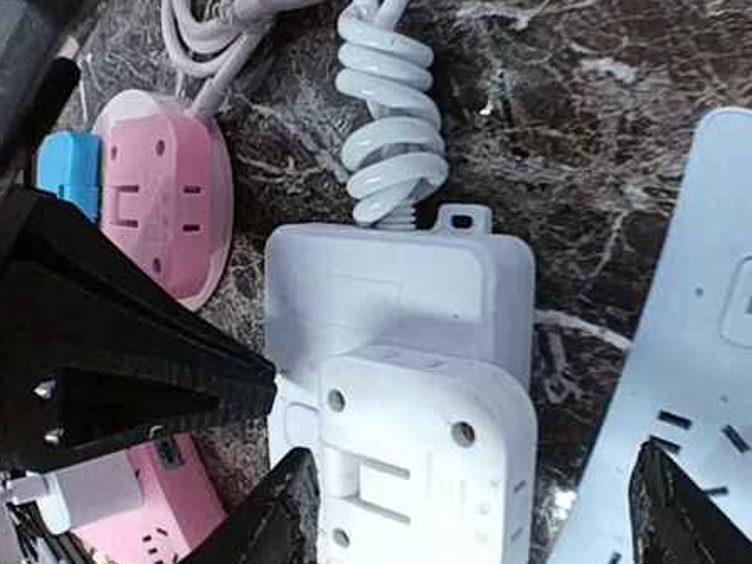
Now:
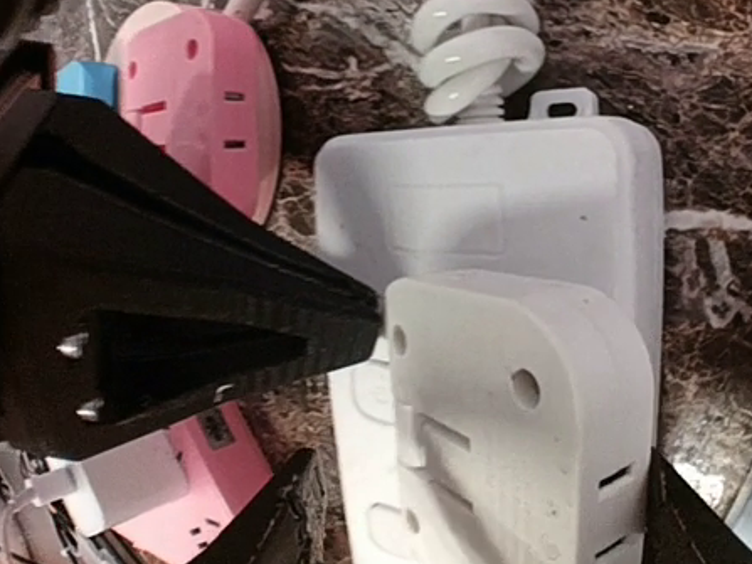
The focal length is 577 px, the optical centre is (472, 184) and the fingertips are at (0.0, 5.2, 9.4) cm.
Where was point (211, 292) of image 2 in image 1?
[145, 359]
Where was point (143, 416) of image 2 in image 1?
[93, 444]
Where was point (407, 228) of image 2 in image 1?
[333, 307]
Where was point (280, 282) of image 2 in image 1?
[197, 355]
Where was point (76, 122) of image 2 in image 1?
[53, 223]
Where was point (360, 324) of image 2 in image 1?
[258, 389]
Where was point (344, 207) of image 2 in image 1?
[284, 284]
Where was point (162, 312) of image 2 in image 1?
[109, 371]
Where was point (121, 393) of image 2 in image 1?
[78, 425]
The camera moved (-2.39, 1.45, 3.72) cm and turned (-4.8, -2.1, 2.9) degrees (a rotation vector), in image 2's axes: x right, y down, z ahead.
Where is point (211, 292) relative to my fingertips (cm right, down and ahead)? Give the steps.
Match in image 1: (145, 359)
Lens distortion: too large to triangulate
Depth ≈ 9.2 cm
Right of the camera ≈ -4.5 cm
Down from the camera ≈ 1.9 cm
Offset = (right, down, depth) - fingertips = (-4.5, 1.9, 9.2) - (0.0, 5.2, 9.4) = (-4.5, -3.3, -0.2) cm
Between the fingers? no
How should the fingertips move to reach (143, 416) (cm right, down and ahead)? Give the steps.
Match in image 1: (93, 444)
Lens distortion: too large to triangulate
Depth ≈ 10.1 cm
Right of the camera ≈ -6.9 cm
Down from the camera ≈ 4.9 cm
Offset = (right, down, depth) - fingertips = (-6.9, 4.9, 10.1) - (0.0, 5.2, 9.4) = (-6.9, -0.3, 0.7) cm
Between the fingers? no
